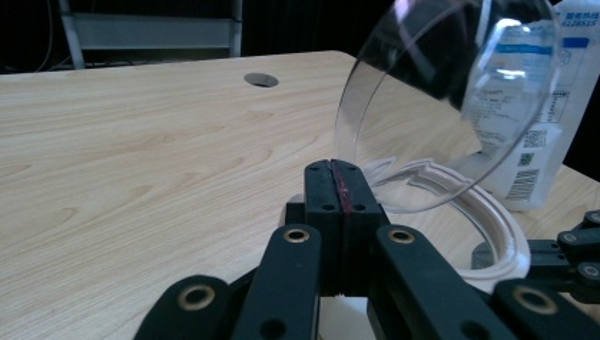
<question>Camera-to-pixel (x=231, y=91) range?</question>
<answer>39.8 cm</answer>
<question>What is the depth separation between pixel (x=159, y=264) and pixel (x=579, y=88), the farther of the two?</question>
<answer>5.4 cm</answer>
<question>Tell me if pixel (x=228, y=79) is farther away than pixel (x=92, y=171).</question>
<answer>Yes</answer>
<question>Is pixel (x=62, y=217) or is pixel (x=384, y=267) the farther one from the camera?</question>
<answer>Pixel (x=62, y=217)</answer>
